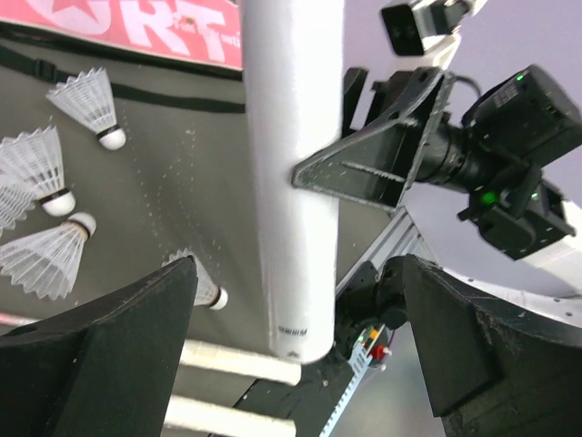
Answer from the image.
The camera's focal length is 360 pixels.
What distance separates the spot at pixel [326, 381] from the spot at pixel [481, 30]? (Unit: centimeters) Around 59.4 centimeters, point to point.
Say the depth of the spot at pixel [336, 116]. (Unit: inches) Approximately 9.1 inches.
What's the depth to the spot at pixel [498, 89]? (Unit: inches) Approximately 11.0 inches.
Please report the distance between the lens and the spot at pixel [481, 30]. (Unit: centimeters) Roughly 56.9 centimeters from the viewpoint.
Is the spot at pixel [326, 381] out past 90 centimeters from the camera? No
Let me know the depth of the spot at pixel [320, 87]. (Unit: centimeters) About 21.5 centimeters.
